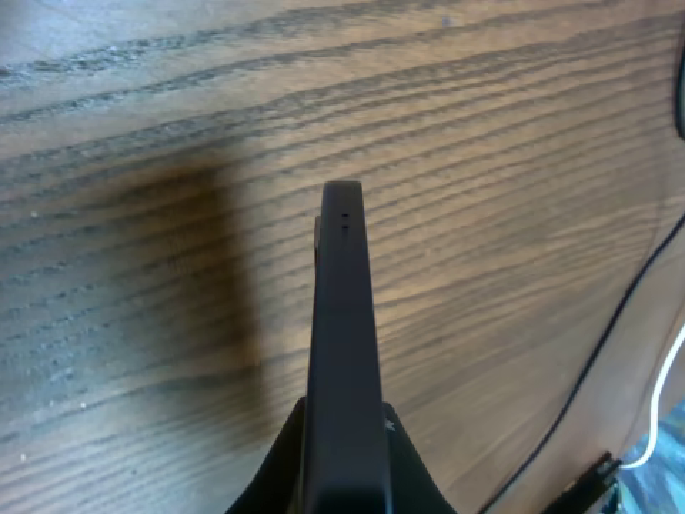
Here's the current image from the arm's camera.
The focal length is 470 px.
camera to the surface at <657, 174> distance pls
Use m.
0.312
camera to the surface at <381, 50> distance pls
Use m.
0.145
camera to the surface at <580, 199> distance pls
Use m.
0.261
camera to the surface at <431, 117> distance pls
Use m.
0.168
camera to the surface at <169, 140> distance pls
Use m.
0.119
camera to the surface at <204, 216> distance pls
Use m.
0.132
